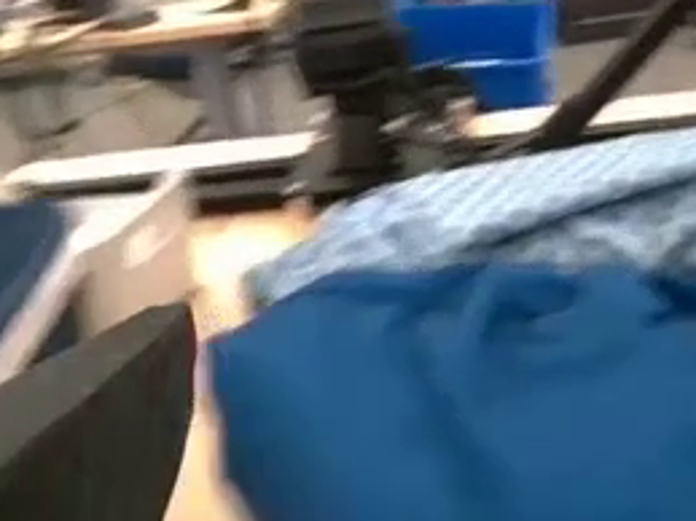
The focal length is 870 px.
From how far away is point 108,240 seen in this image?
52.0 cm

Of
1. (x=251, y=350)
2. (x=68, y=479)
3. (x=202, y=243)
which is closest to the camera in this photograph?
(x=68, y=479)

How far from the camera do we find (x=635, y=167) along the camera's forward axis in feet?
1.58

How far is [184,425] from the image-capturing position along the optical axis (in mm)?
106

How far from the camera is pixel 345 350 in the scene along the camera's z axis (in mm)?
341

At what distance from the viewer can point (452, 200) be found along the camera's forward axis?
50.0 centimetres

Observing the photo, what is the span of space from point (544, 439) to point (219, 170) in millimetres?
544

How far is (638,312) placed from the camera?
32.6cm

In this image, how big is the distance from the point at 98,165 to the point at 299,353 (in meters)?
0.59

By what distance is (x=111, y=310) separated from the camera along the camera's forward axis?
0.53m

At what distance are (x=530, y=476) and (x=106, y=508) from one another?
0.19 meters

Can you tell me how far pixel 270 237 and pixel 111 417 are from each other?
57.9cm

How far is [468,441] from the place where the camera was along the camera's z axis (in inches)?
10.66

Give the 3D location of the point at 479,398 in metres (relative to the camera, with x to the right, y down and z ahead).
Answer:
(0.044, 0.045, 0.287)

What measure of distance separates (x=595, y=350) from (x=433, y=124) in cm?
46.5

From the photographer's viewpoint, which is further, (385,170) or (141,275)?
(385,170)

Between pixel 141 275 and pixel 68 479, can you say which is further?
pixel 141 275

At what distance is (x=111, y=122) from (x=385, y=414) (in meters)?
3.25

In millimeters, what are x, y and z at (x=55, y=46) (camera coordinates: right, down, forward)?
(-631, -465, 1897)

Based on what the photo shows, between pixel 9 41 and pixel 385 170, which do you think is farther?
pixel 9 41

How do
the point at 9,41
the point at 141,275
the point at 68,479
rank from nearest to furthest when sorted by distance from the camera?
the point at 68,479 → the point at 141,275 → the point at 9,41

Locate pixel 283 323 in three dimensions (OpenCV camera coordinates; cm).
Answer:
(-2.6, 2.6, 36.7)

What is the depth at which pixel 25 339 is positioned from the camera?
36.3 cm
